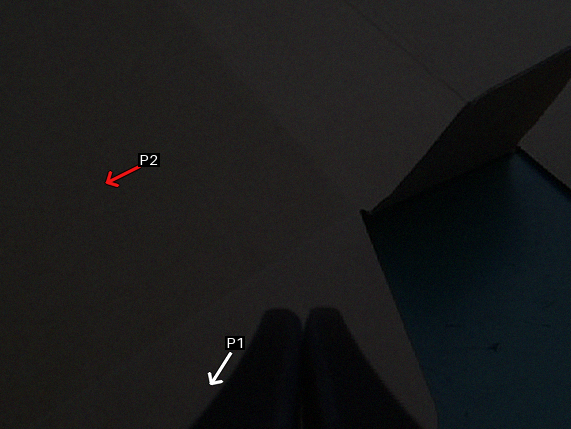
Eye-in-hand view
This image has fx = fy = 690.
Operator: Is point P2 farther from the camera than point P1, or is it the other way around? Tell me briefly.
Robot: I'd go with point P2.
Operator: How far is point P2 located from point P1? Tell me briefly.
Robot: That's roughly 122 millimetres.
